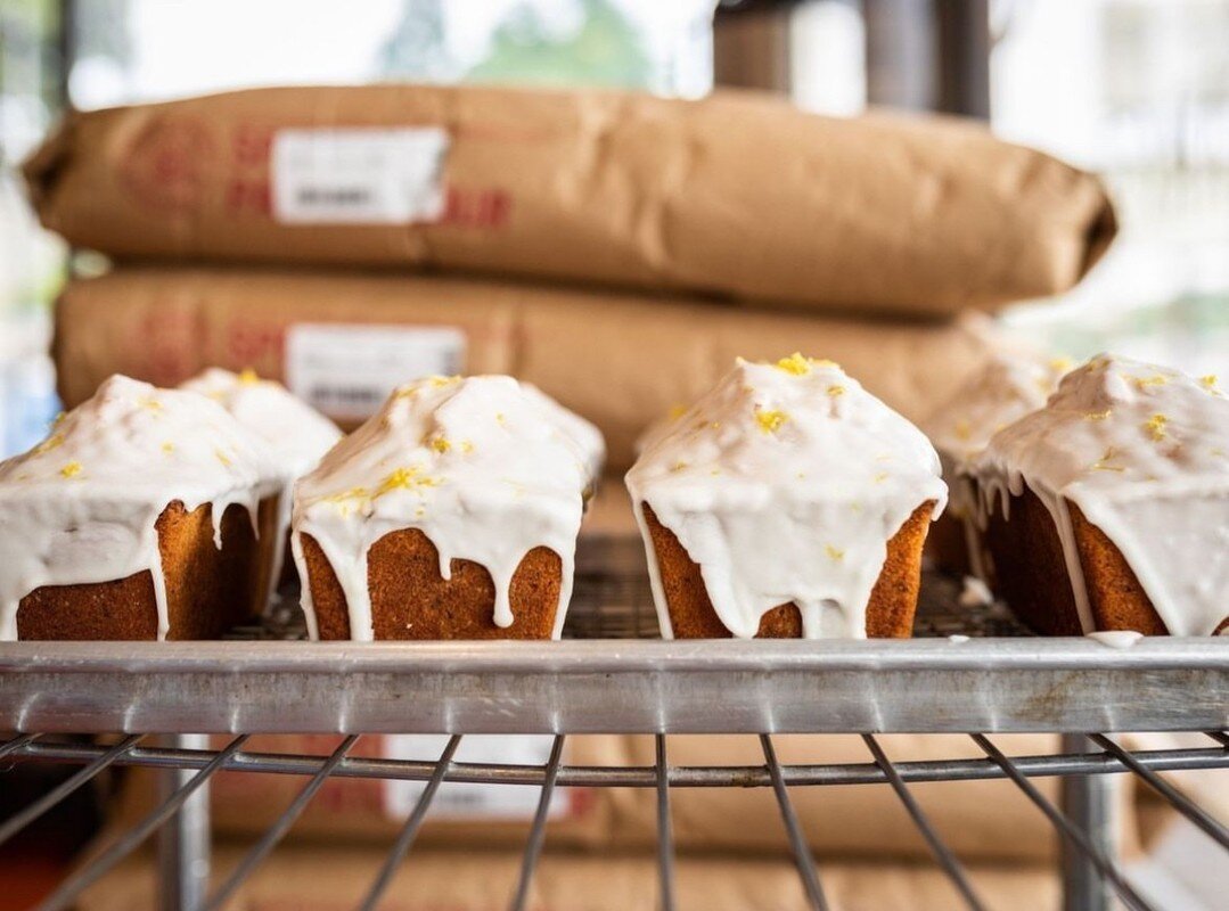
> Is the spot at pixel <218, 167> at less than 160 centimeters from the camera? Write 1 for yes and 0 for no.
1
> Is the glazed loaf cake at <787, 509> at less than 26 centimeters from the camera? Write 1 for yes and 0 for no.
0
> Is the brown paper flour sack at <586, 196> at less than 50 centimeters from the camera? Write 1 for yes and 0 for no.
0
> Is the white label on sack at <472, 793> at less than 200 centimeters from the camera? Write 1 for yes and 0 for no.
1
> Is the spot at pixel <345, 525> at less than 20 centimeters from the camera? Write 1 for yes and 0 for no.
0
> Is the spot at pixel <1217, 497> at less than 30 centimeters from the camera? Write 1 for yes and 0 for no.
0
